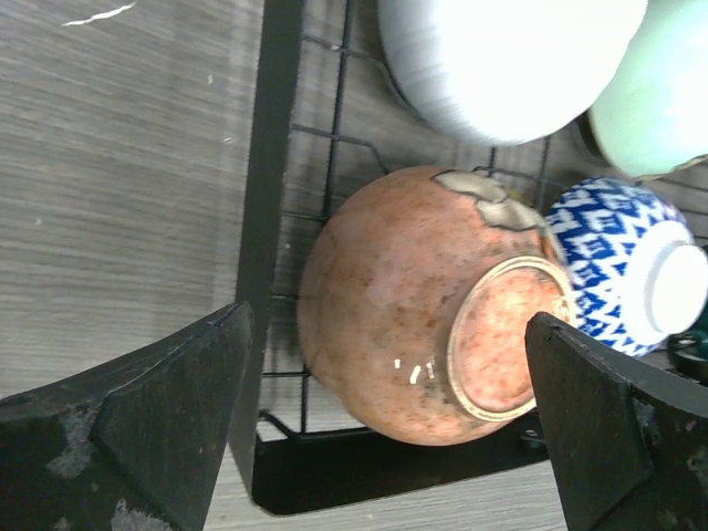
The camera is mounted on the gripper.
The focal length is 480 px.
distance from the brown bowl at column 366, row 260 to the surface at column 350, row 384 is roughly 0.048 m
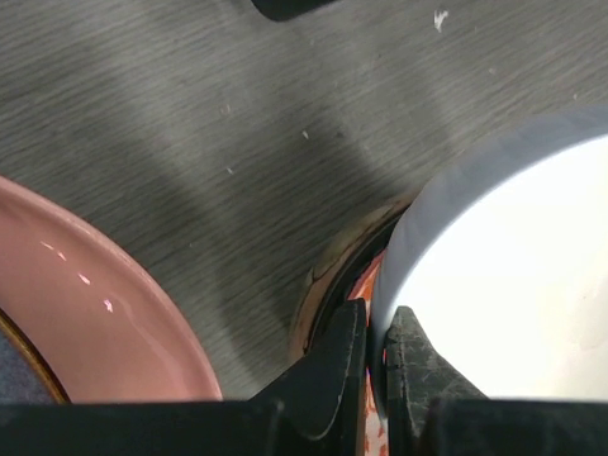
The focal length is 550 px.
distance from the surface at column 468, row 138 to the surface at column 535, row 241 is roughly 0.121 m
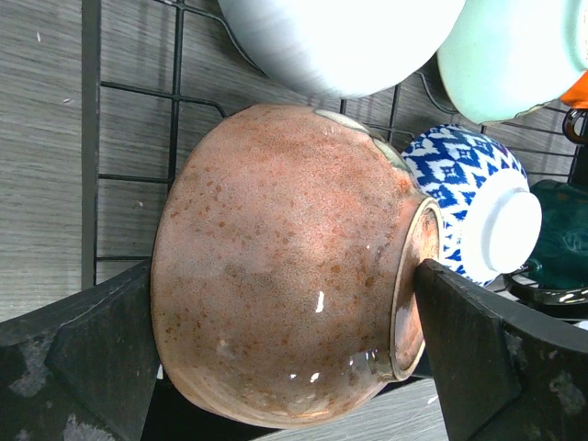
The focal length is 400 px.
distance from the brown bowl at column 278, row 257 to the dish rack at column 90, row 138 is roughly 0.117 m
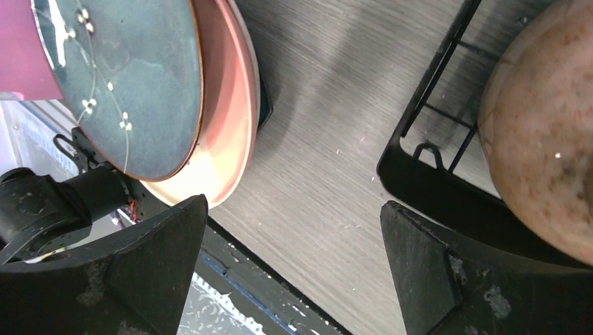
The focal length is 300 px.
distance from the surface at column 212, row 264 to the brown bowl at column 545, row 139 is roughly 0.383 m
